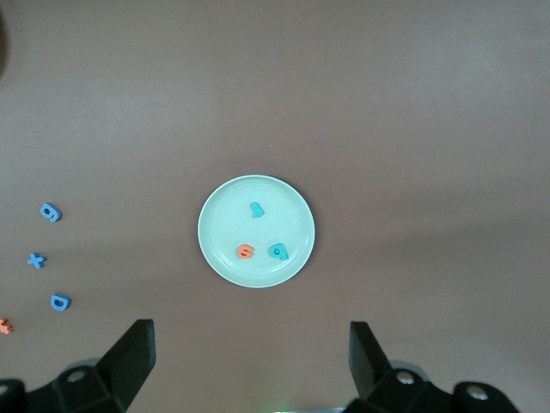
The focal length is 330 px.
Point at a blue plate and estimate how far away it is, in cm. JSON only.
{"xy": [256, 211], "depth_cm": 57.6}
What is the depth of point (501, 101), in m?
0.53
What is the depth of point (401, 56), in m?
0.52
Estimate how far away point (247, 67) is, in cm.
53.5
